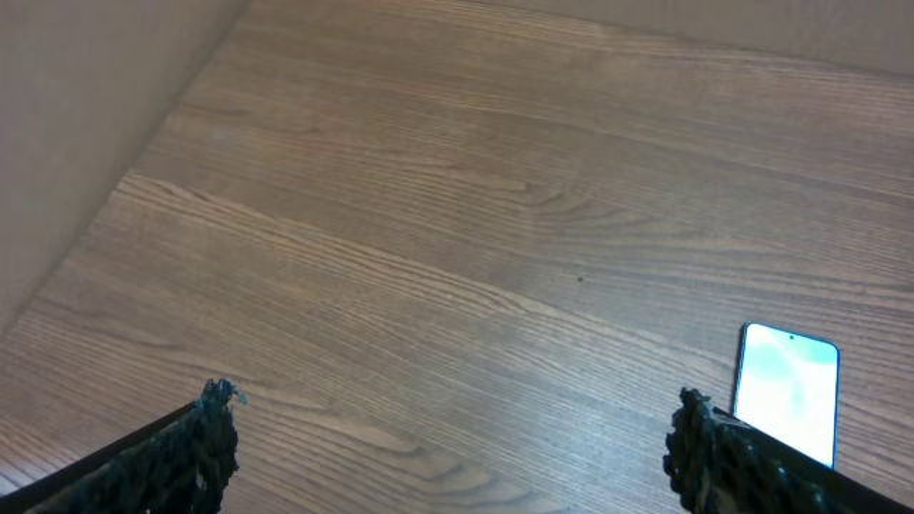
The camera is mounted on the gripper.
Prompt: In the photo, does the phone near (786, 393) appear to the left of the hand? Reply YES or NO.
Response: NO

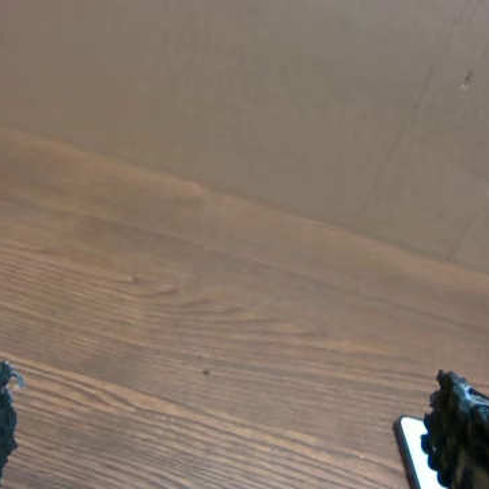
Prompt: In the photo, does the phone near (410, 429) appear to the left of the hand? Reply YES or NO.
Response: NO

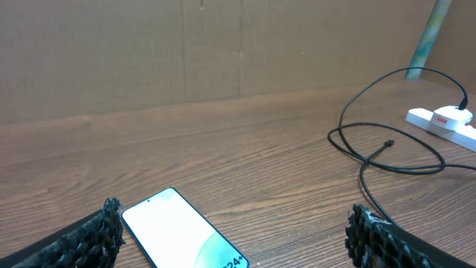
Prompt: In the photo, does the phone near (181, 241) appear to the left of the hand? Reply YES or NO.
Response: YES

